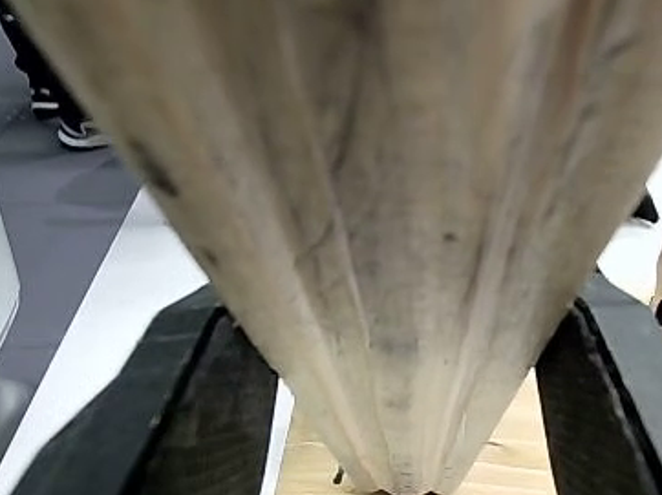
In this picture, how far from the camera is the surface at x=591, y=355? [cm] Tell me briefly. 6.4 centimetres from the camera.
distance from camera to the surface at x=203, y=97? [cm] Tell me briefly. Close to 4.5 centimetres.
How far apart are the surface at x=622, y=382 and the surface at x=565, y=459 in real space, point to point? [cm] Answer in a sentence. I get 1.8 centimetres.
